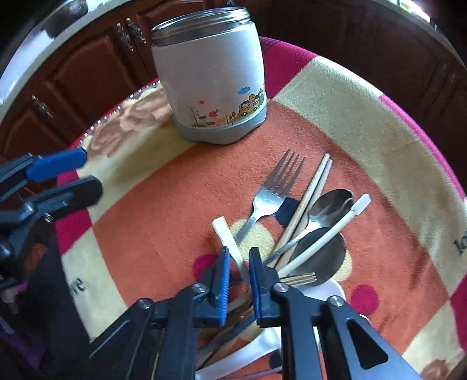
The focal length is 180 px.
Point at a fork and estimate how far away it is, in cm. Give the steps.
Pixel: (270, 198)
Endpoints: (258, 192), (279, 207)
Size in pixels = √((279 - 258)² + (207 - 192)²) = 26 px
Physical size ≈ 2.0 cm
Depth = focal length × physical size / size in pixels = 180 × 2.0 / 26 = 13.8 cm
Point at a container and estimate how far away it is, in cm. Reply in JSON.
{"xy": [208, 57], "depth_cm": 8.0}
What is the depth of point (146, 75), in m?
0.500
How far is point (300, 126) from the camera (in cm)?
15.4
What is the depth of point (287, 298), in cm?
6.8
